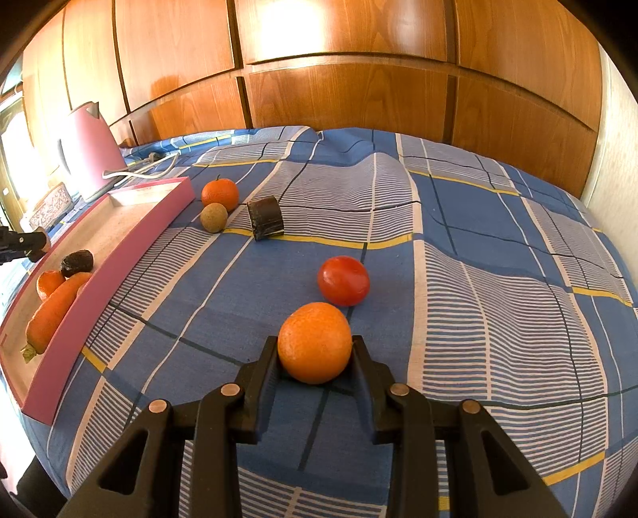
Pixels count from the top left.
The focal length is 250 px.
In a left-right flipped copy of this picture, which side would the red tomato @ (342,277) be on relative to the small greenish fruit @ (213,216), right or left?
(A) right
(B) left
B
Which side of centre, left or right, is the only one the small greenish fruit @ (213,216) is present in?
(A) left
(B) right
A
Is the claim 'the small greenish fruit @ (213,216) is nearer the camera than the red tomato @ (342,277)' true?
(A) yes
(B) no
B
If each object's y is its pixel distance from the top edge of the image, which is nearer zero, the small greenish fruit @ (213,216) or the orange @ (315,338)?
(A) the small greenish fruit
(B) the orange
A
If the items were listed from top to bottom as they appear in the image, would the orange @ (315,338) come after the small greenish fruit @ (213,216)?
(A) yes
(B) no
A
